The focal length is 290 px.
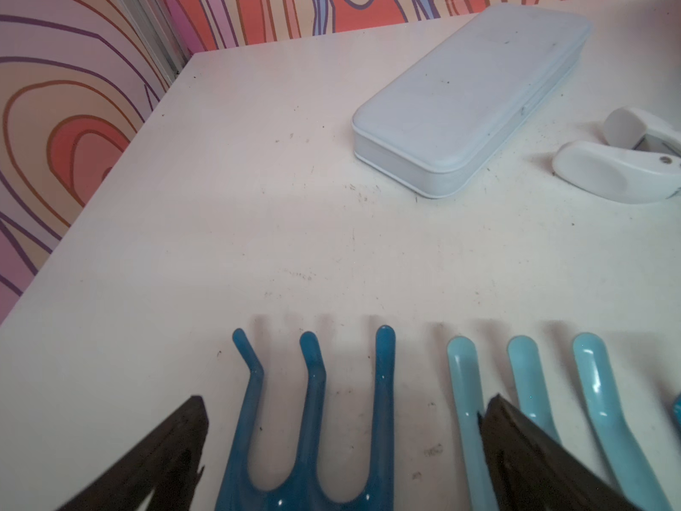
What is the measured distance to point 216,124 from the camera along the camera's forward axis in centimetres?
28.0

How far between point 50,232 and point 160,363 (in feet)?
0.706

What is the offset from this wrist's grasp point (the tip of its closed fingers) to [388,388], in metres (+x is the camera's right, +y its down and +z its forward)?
(0.021, 0.008, 0.037)

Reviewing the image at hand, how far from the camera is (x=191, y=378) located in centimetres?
15.2

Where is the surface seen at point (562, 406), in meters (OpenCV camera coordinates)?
(0.093, 0.059, 0.120)

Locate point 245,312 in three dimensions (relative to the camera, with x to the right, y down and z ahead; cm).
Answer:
(-5.5, 3.1, 16.7)

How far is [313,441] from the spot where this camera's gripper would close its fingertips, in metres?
0.043

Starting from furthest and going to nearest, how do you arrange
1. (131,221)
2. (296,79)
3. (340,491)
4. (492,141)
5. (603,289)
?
(296,79), (131,221), (492,141), (603,289), (340,491)

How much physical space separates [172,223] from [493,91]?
0.245m

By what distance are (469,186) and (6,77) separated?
0.385 meters

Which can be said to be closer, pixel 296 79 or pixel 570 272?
pixel 570 272

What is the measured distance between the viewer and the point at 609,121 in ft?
0.599

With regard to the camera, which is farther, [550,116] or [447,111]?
[550,116]

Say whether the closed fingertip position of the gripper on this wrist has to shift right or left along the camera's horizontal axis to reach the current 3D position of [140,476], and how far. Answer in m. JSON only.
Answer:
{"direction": "left", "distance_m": 0.047}

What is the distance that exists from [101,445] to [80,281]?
113 millimetres

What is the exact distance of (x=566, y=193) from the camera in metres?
0.174

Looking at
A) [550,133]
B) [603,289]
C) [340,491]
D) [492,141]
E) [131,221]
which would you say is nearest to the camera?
[340,491]

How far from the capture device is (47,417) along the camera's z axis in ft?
0.507

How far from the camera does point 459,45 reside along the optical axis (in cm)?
22.3

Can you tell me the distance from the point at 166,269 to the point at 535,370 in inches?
8.54

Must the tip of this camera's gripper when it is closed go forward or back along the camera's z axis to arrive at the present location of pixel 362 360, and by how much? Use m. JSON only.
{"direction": "forward", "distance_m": 0.046}

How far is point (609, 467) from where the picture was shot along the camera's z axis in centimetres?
10.7

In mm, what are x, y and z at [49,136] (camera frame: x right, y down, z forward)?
(-276, -106, 270)

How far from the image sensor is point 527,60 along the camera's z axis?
0.658 feet

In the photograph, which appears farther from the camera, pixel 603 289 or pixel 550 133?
pixel 550 133

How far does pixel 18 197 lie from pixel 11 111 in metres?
0.069

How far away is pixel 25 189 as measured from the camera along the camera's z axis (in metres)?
0.250
